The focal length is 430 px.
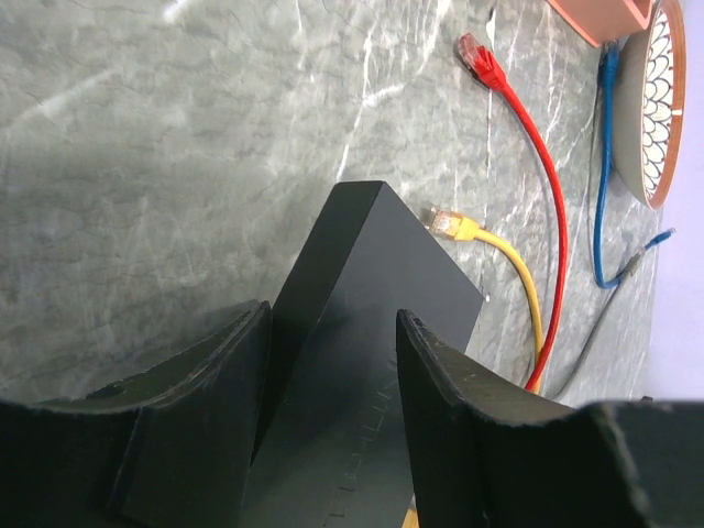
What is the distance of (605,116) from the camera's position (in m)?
0.38

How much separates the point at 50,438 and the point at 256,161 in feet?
0.38

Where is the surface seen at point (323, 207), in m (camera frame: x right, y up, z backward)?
(-0.010, 0.022, -0.163)

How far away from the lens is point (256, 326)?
0.13m

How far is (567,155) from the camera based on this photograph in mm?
353

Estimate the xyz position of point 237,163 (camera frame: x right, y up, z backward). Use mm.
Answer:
(-37, 34, -142)

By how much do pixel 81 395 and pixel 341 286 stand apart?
0.08 m

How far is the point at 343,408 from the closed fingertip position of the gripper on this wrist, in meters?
0.03

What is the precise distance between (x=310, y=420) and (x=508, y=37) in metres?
0.25

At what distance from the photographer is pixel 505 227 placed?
0.28 m

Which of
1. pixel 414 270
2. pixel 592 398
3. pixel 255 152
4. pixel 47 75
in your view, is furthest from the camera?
pixel 592 398

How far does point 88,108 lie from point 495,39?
0.751ft

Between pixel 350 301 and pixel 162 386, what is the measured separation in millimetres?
77

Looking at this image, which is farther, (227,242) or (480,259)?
(480,259)

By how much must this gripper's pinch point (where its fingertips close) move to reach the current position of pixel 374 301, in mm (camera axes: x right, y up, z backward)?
(15, 5, -7)

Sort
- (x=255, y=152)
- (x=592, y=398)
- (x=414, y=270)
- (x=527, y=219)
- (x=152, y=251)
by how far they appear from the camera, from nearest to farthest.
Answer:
(x=152, y=251), (x=255, y=152), (x=414, y=270), (x=527, y=219), (x=592, y=398)

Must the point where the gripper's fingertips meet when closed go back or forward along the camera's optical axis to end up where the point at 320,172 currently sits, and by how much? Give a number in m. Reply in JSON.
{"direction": "forward", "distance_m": 0.018}

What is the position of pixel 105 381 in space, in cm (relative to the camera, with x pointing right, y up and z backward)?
(-6.9, -3.2, -12.0)

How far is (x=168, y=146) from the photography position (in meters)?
0.13

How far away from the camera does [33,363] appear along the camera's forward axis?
0.352 ft

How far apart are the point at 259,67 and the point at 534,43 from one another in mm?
229

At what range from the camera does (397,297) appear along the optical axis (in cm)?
16.5

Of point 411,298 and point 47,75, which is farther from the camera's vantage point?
point 411,298

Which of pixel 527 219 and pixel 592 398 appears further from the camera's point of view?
pixel 592 398

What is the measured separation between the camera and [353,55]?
0.17m

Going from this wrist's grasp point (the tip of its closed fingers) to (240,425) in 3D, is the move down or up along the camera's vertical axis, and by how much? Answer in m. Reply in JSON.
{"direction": "down", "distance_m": 0.023}

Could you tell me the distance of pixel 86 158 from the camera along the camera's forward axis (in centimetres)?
11.1
